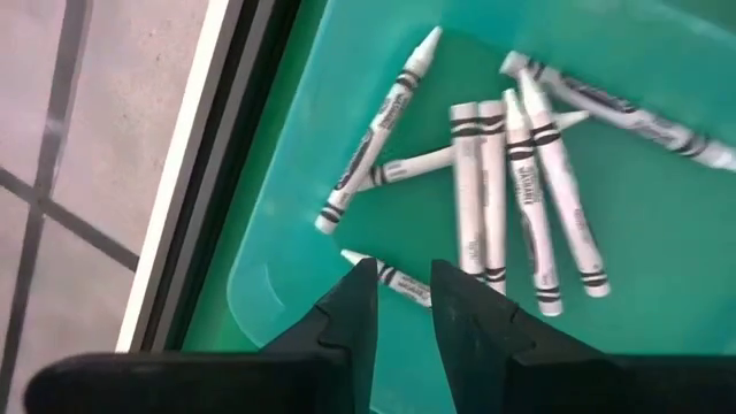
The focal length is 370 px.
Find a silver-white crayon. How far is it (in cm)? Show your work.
Position in the image: (418, 63)
Edge pixels: (321, 230), (438, 28)
Size in the image = √((438 - 321)² + (230 - 28)²) = 233 px
True size ≈ 9.2 cm
Distance = focal length × true size / size in the image = 370 × 9.2 / 233 = 14.6 cm
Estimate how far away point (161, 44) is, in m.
1.08
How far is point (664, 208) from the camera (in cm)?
13.9
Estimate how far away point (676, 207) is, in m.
0.14
